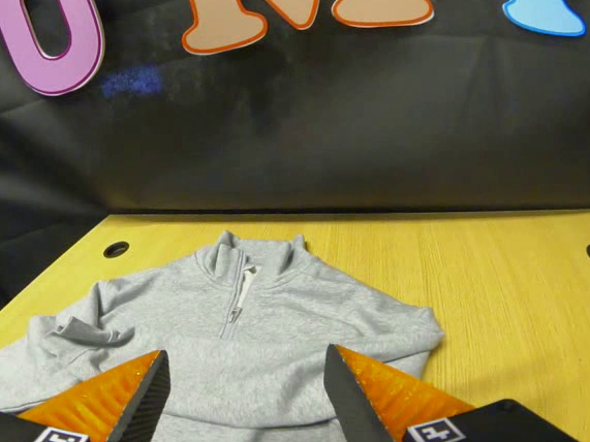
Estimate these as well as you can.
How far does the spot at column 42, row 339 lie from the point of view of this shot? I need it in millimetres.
324 millimetres
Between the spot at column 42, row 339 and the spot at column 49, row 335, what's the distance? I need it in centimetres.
1.5 centimetres
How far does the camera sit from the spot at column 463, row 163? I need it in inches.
18.8 inches
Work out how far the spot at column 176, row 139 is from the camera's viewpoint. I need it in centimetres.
52.6 centimetres
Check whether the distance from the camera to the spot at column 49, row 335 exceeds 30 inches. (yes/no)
No
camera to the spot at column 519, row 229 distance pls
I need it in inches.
18.6 inches
